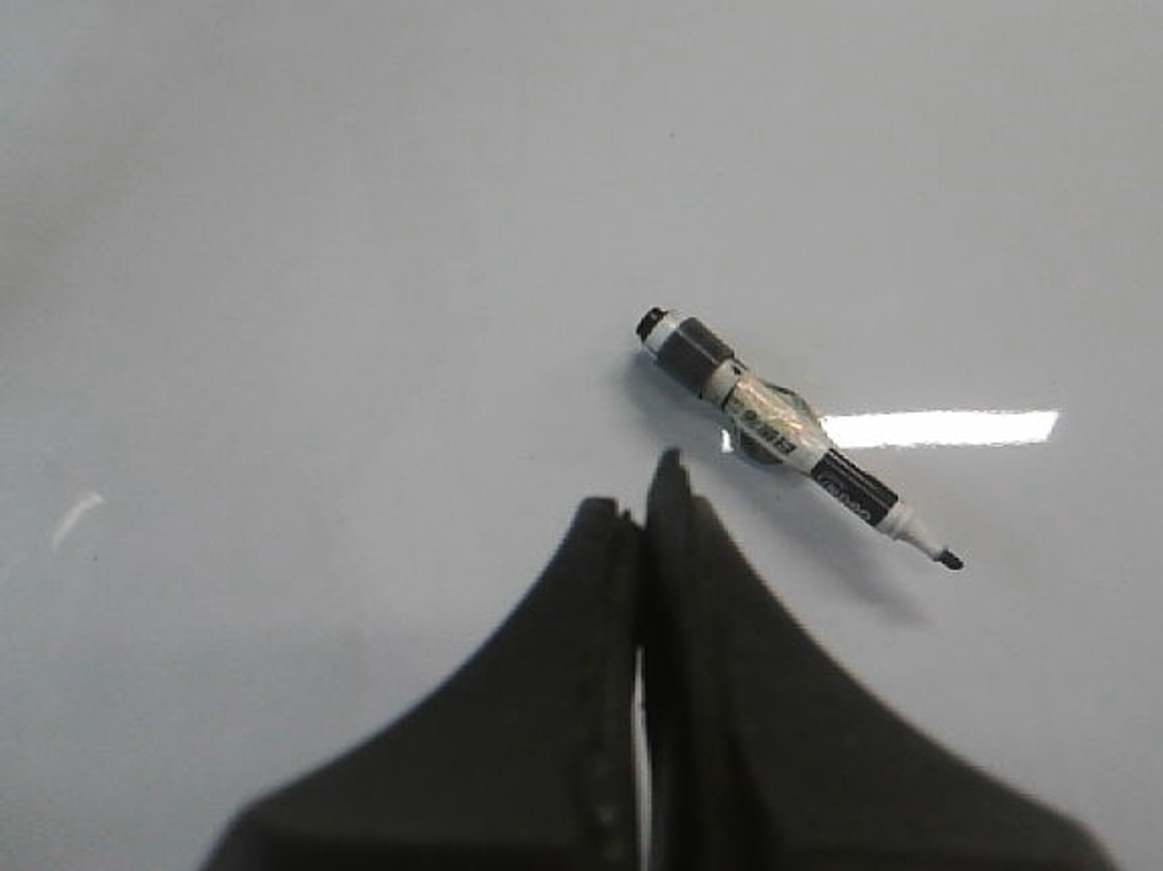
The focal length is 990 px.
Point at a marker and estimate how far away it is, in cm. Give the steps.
Pixel: (775, 425)
Edge pixels: (654, 308), (886, 534)
Size in the image = sqrt((886 - 654)^2 + (534 - 308)^2) = 324 px
True size ≈ 11.1 cm
Distance = focal length * true size / size in the image = 990 * 11.1 / 324 = 33.9 cm
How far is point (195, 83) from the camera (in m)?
0.398
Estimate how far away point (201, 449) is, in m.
0.369
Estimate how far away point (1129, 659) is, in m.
0.350
